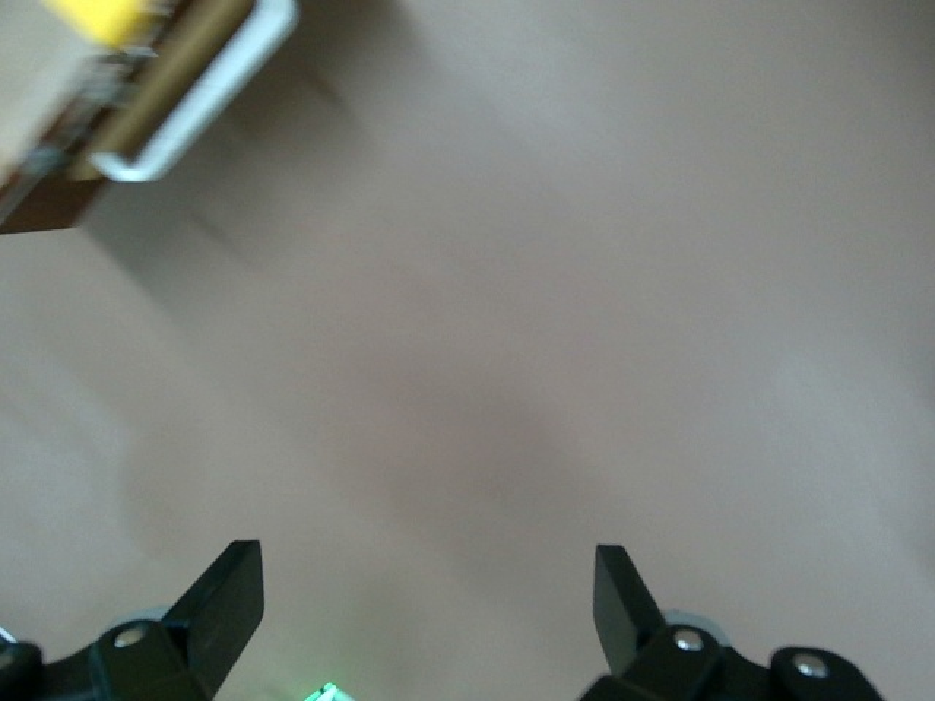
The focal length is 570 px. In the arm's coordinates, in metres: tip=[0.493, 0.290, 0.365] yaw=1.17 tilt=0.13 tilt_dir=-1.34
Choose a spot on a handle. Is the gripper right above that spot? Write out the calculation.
Handle: at (196, 95)
Spot straight below the gripper: (498, 340)
Offset right in the picture ~ -0.190 m
Offset up in the picture ~ 0.188 m
Picture right, in the arm's axes = (cos(yaw), sin(yaw)) = (cos(1.17), sin(1.17)) = (0.390, 0.921)
Picture up, in the arm's axes = (-sin(yaw), cos(yaw)) = (-0.921, 0.390)
Move = offset right * picture right + offset up * picture up = -0.190 * (0.390, 0.921) + 0.188 * (-0.921, 0.390) = (-0.247, -0.102) m
Target = tip + move = (0.493, 0.290) + (-0.247, -0.102) = (0.246, 0.188) m
Length of the move = sqrt((-0.247)**2 + (-0.102)**2) = 0.267 m
Lined up (within 0.02 m)? 0.267 >= 0.02, so no
